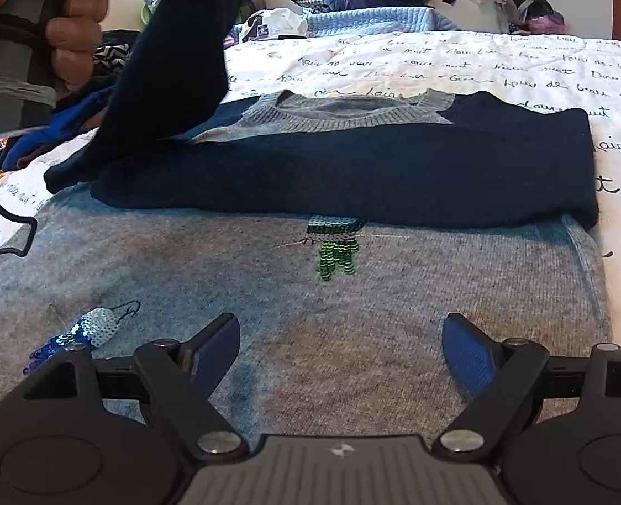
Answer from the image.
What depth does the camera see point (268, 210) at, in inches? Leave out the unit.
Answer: 10.3
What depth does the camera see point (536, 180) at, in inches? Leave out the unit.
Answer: 8.2
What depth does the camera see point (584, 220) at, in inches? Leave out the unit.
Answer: 7.0
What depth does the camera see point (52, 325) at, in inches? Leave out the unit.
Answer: 8.4
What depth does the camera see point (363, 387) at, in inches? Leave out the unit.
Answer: 5.9
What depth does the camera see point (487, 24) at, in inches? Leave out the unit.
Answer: 62.0
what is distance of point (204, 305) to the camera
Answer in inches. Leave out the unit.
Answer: 8.0
